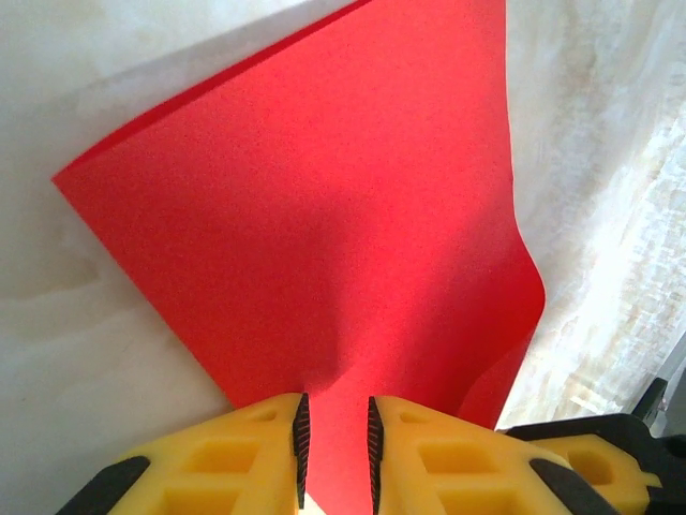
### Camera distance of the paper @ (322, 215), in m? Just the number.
0.083

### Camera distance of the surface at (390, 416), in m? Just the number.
0.078

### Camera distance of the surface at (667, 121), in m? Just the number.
0.200

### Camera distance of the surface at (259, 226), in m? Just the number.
0.074

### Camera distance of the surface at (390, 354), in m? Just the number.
0.113

